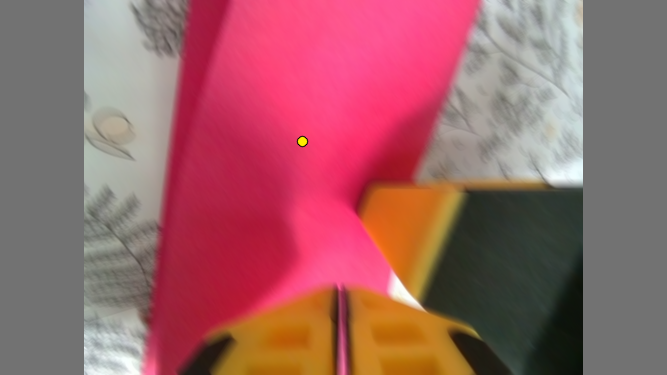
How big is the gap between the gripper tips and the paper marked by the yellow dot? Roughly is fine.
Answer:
Around 51 mm, I'd say.
